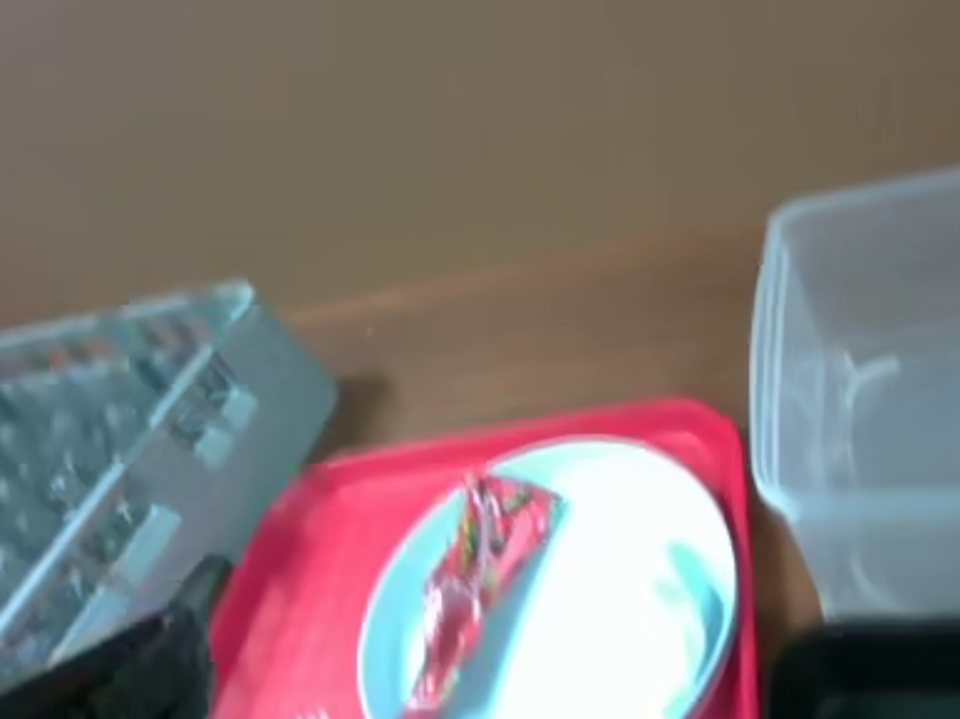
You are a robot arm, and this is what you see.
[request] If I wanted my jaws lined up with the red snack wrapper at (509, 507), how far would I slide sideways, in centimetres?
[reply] left 4.9 cm
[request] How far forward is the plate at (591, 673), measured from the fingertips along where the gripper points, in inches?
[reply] about 7.4 in
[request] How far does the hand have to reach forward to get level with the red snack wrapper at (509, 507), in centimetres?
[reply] about 28.3 cm
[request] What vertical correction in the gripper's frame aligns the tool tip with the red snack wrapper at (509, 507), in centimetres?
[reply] down 18.1 cm
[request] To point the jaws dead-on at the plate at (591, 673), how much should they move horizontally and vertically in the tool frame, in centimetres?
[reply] left 0.4 cm, down 20.2 cm
